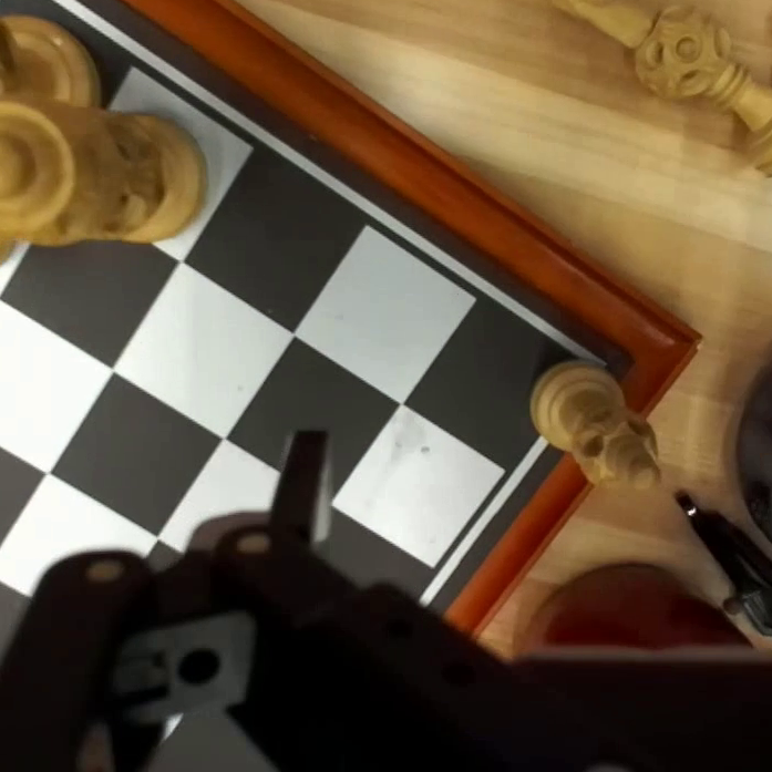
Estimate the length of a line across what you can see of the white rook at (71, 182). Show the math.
True span ≈ 2.6 cm
Edges: (67, 244), (78, 107)
Span in the image = √((78 - 67)² + (244 - 107)²) = 137 px
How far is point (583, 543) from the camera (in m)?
0.29
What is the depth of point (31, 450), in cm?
25.2
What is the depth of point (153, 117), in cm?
22.1
